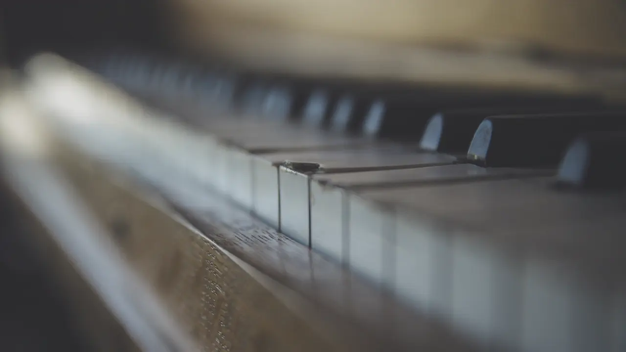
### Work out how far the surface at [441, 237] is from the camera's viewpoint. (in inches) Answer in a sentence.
The surface at [441, 237] lies at roughly 8.8 inches from the camera.

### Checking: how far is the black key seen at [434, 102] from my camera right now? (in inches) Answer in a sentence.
From the viewpoint of this photo, the black key seen at [434, 102] is 14.9 inches away.

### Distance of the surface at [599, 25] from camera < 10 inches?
no

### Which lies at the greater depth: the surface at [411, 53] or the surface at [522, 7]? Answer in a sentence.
As for the surface at [411, 53] and the surface at [522, 7], the farther away is the surface at [411, 53].

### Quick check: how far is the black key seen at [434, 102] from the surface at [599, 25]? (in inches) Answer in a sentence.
The estimated distance from the surface at [599, 25] to the black key seen at [434, 102] is 2.4 inches.

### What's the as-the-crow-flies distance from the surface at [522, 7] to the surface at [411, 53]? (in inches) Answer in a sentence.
Going straight from the surface at [522, 7] to the surface at [411, 53] covers 3.4 inches.

